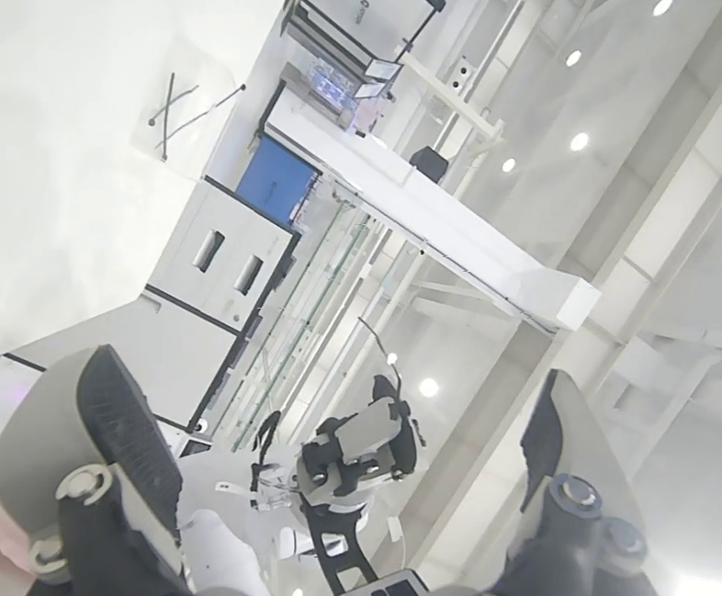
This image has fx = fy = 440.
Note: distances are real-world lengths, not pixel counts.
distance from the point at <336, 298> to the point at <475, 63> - 290 centimetres
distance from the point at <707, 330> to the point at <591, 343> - 77 centimetres
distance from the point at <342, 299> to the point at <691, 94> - 369 centimetres
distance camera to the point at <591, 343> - 368 centimetres
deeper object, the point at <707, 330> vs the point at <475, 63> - the point at <475, 63>
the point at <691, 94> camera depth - 383 centimetres
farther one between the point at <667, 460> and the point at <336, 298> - the point at <336, 298>
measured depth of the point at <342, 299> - 515 centimetres
